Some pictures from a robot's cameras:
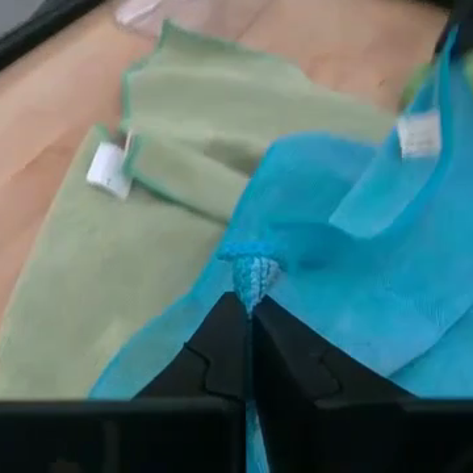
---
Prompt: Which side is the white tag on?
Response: left

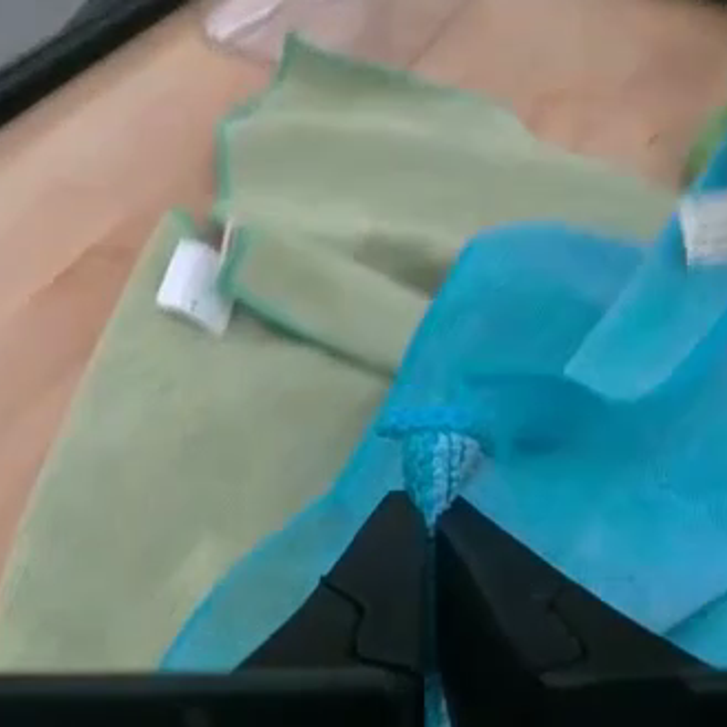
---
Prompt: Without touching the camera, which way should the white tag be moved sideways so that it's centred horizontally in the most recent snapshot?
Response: right

